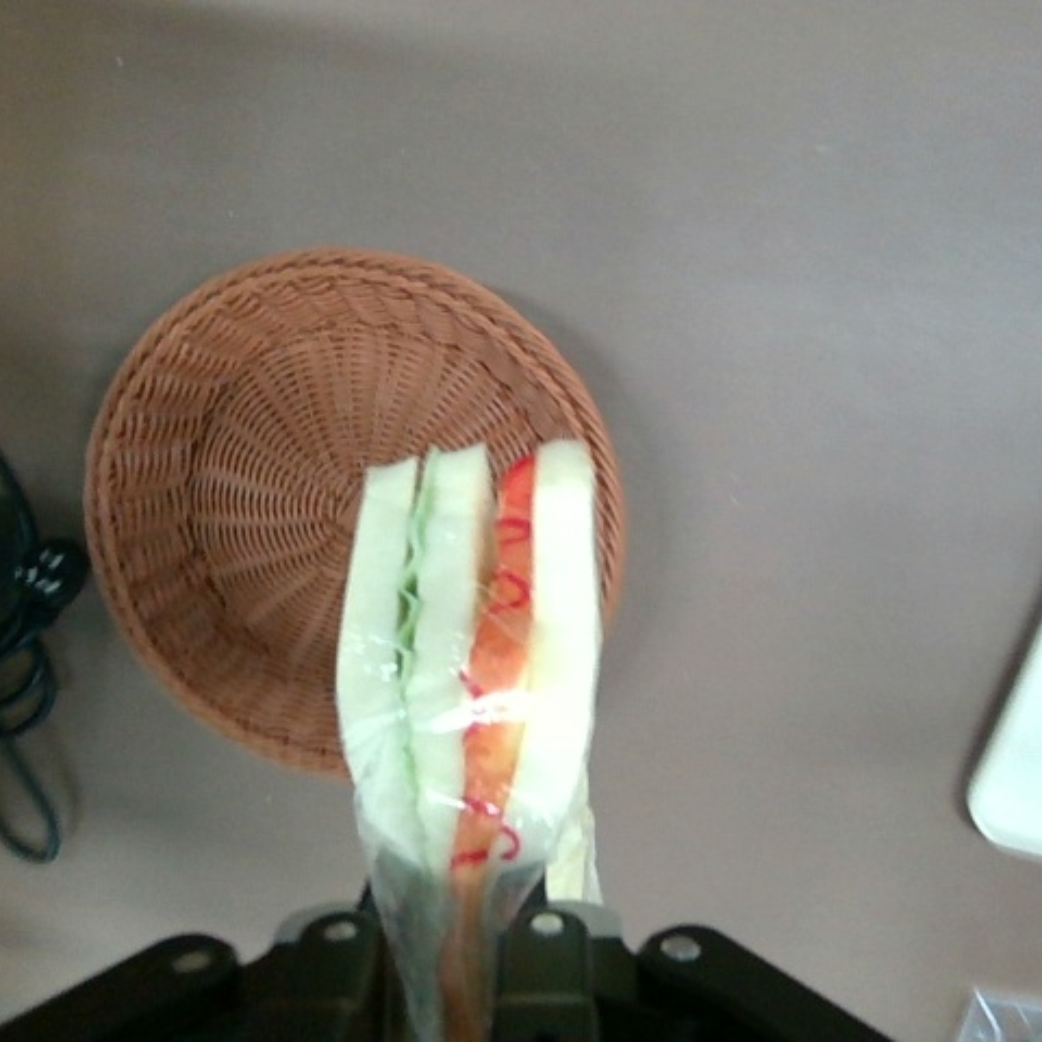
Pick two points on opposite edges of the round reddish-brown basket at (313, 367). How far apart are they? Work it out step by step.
Actual size ≈ 28.4 cm
Edge pixels: (116, 619), (562, 359)
Apparent size = sqrt((562 - 116)^2 + (619 - 359)^2) = 516 px
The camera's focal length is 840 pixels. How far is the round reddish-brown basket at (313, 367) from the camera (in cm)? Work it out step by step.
Distance = focal length * actual size / apparent size = 840 * 28.4 / 516 = 46.2 cm
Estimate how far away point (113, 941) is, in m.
0.582
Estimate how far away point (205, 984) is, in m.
0.103
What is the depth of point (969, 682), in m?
0.515
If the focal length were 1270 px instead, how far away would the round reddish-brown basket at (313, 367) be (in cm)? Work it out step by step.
Distance = focal length * actual size / apparent size = 1270 * 28.4 / 516 = 69.9 cm
